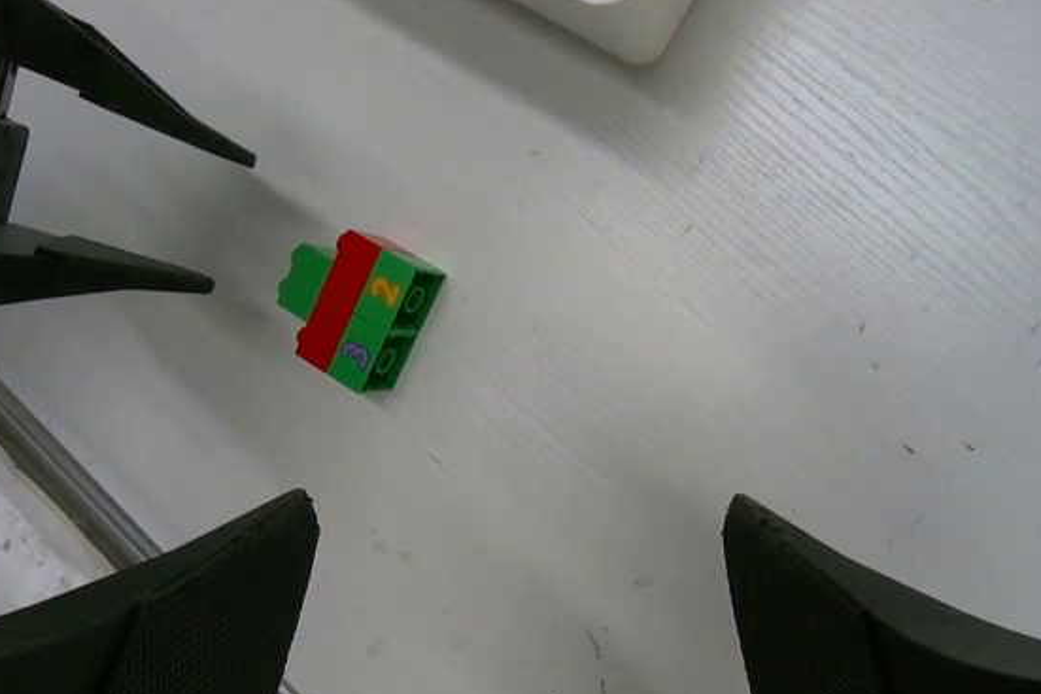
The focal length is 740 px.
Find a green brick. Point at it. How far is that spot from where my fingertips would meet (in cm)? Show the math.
Where the fingertips would meet: pixel (517, 511), depth: about 14.9 cm
Green brick: pixel (303, 284), depth: about 34.0 cm
Forward = object depth - fingertip depth = 34.0 - 14.9 = 19.1 cm
Right of the fingertips: about -10.6 cm
Down from the fingertips: about -8.3 cm
Straight-line distance = sqrt(forward^2 + right^2 + down^2) = sqrt(19.1^2 + (-10.6)^2 + (-8.3)^2) = 23.4 cm
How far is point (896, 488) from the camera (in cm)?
30.0
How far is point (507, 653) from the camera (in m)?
0.360
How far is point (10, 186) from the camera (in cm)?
28.4
